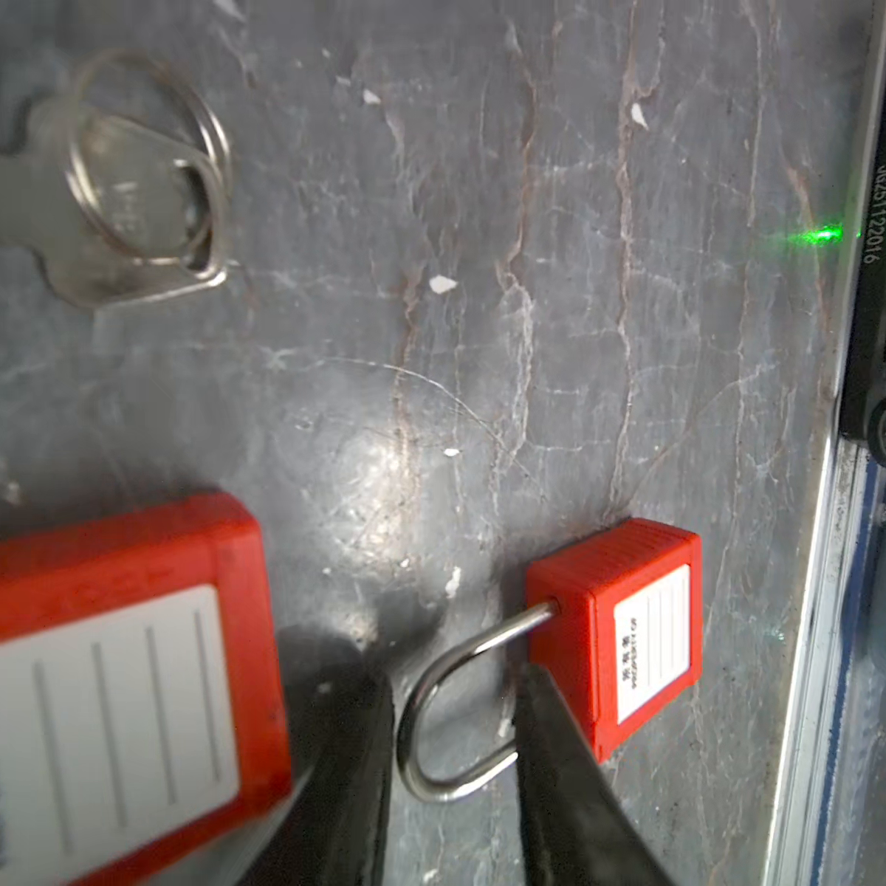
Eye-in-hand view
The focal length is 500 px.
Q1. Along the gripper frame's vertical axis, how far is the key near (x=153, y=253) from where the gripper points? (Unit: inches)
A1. 3.0 in up

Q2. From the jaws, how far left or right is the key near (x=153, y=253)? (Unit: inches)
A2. 1.7 in left

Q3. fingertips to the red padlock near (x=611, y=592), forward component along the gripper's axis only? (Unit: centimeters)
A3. 2.0 cm

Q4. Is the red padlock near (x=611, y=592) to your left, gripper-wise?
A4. no

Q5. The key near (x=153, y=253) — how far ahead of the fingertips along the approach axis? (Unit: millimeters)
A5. 13 mm

